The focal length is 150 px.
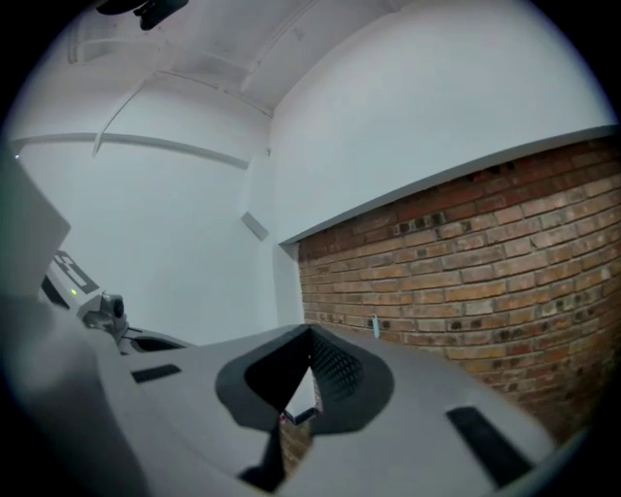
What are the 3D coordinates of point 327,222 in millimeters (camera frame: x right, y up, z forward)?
(79, 131, 709)

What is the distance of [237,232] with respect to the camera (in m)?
0.959

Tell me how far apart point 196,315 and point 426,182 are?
4.102 ft

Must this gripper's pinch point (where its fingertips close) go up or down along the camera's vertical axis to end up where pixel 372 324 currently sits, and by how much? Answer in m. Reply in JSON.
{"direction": "down", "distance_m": 0.301}

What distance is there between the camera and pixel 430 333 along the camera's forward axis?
1.401 feet

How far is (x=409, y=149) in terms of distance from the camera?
39.8cm

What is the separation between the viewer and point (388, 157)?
1.503ft

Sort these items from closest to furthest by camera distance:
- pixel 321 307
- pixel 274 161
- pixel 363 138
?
pixel 363 138 → pixel 321 307 → pixel 274 161

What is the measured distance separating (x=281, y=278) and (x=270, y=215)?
1.462 feet

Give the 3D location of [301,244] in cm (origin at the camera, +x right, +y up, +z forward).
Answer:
(-7.3, 3.8, 104.3)

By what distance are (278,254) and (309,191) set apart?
461 mm

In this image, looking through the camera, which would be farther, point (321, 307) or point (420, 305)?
point (321, 307)

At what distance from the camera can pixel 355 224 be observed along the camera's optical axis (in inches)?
28.62

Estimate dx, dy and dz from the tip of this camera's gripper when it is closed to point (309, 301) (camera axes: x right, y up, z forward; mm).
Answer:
(-9, -293, 836)

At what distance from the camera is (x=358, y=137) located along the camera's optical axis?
55.0cm

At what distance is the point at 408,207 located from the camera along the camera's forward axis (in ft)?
1.753

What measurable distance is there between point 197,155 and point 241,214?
58.3 cm

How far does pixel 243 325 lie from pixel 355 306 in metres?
0.721

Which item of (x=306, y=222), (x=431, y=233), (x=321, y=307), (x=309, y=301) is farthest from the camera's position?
(x=309, y=301)

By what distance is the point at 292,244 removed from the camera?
1.071 metres

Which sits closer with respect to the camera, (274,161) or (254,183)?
(254,183)

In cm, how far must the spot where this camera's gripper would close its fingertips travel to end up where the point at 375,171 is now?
58.5

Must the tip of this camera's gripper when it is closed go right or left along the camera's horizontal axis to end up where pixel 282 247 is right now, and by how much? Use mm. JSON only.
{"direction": "left", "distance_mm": 193}

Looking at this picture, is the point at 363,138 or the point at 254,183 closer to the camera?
the point at 363,138

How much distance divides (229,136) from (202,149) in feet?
0.935

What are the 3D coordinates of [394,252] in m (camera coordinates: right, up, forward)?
(0.354, -0.015, 0.576)

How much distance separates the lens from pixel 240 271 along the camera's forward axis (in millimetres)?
920
